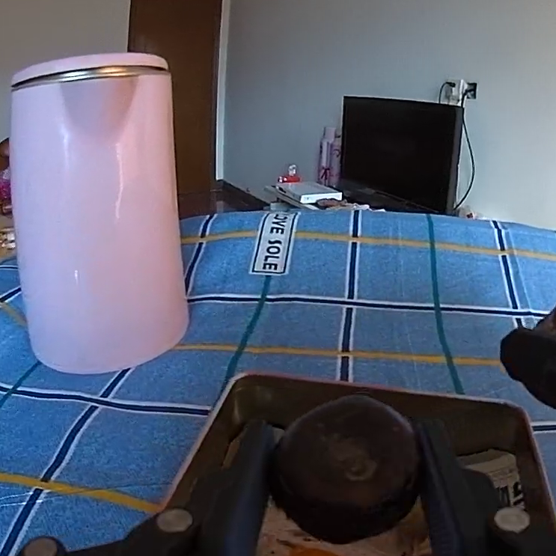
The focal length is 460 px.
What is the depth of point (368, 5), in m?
2.011
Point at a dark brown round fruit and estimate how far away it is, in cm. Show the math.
Pixel: (346, 462)
Edges: (271, 492), (417, 449)
Span in the image = √((417 - 271)² + (492 - 449)²) = 152 px
Physical span ≈ 3.7 cm
Depth = focal length · physical span / span in the image = 460 · 3.7 / 152 = 11.2 cm
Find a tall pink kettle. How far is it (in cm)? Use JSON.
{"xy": [92, 122], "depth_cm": 22.9}
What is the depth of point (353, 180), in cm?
217.3
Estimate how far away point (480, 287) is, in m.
0.430
